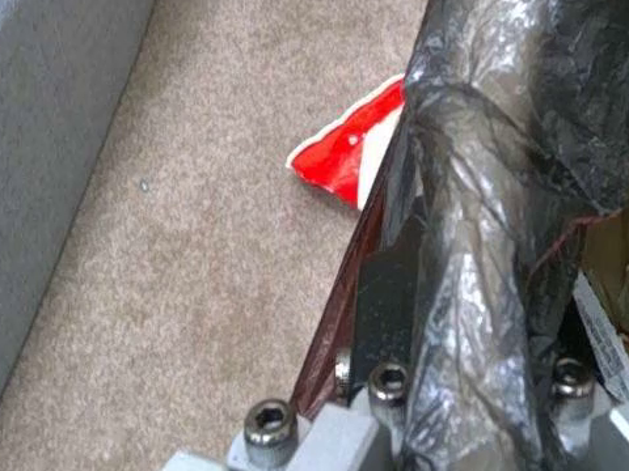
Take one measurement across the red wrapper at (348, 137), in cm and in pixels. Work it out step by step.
Physical span ≈ 11.2 cm
Edges: (321, 188), (375, 89)
Span in pixels = √((375 - 321)² + (188 - 89)²) = 113 px
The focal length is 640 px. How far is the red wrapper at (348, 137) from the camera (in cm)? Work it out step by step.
Depth = focal length · physical span / span in pixels = 640 · 11.2 / 113 = 63.4 cm
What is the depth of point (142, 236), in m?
0.618
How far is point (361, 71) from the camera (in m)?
0.715
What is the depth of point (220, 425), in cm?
51.7
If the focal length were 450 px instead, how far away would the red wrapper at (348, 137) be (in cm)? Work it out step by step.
Depth = focal length · physical span / span in pixels = 450 · 11.2 / 113 = 44.6 cm
